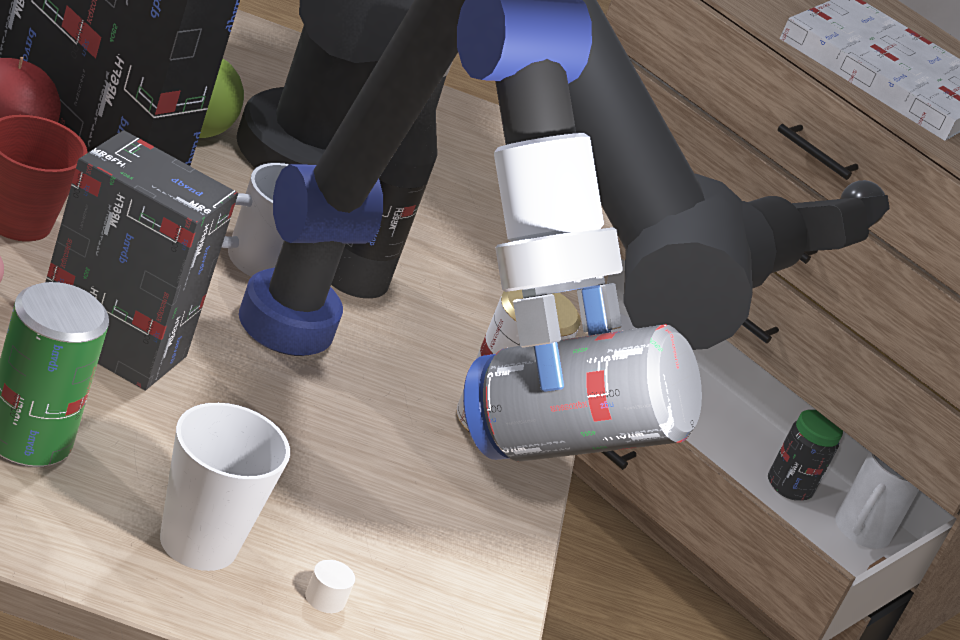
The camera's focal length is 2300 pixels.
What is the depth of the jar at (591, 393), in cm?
150.8
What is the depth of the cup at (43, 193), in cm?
189.4
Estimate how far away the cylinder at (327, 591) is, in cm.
159.2
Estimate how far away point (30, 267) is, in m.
1.836
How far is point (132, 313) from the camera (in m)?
1.728
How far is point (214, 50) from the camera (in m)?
1.903
